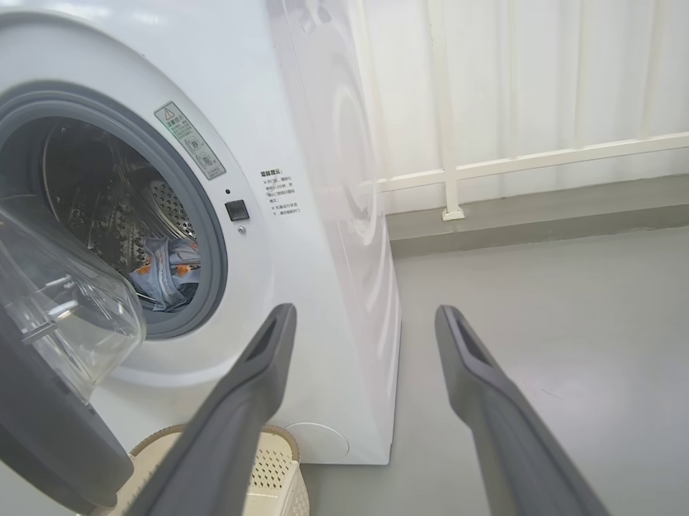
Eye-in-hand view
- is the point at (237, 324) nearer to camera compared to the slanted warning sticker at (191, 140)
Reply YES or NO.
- NO
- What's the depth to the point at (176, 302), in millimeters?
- Roughly 563 millimeters from the viewpoint.
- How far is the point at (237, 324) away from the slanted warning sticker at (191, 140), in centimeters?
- Best guess: 23.9 centimeters.
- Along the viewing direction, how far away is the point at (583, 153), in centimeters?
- That's 115.9 centimeters.
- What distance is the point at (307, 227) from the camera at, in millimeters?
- Around 377 millimeters.
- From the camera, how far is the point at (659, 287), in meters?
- 0.829 meters from the camera.
